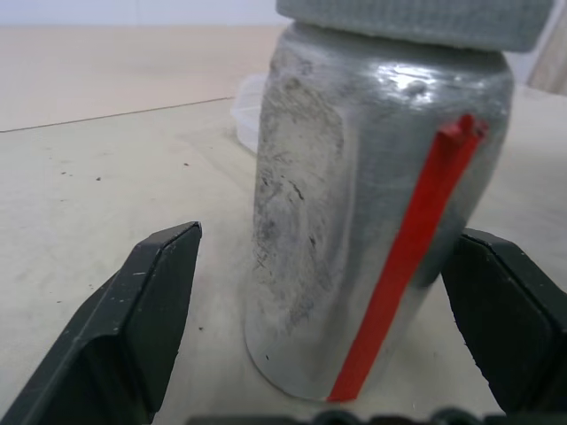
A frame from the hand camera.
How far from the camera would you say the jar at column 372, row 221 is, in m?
Roughly 0.064 metres

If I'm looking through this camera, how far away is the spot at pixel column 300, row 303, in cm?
Roughly 8.2 centimetres

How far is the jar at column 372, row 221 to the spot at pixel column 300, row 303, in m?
Roughly 0.029 metres

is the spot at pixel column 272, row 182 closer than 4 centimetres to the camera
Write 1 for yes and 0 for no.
0

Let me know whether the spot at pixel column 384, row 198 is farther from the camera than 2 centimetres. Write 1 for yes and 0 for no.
1

